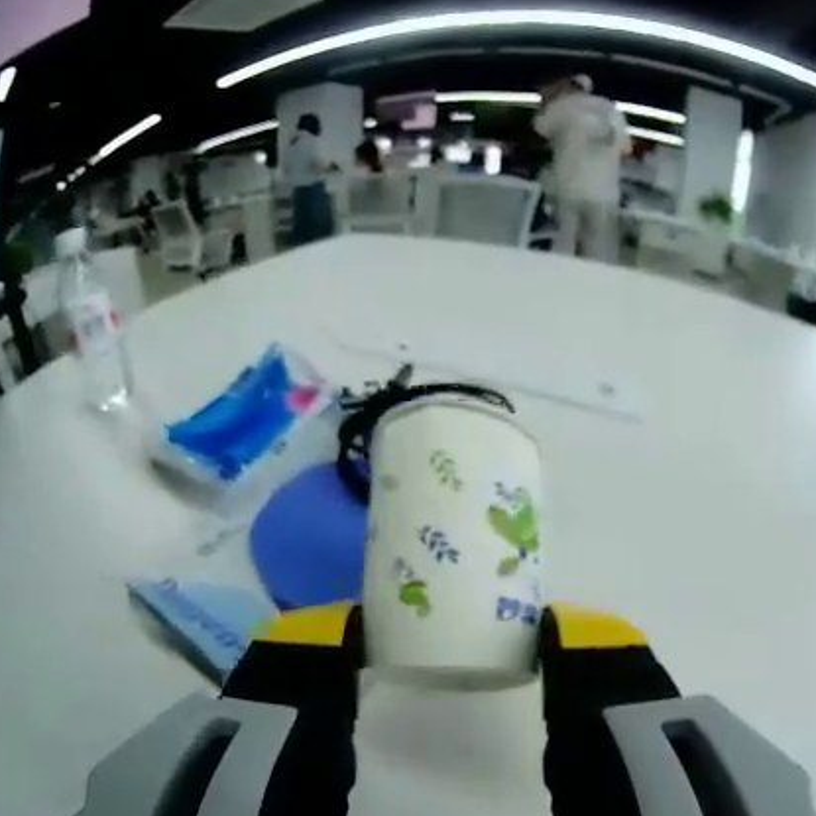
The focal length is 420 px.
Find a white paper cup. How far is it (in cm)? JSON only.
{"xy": [453, 535], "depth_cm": 10.5}
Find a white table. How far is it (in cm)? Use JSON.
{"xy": [781, 496], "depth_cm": 23.4}
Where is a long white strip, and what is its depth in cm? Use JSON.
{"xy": [565, 388], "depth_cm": 34.6}
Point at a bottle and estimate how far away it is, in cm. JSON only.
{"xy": [93, 329], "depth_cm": 26.4}
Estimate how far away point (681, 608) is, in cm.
17.3
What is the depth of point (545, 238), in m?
2.263
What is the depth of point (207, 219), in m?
3.626
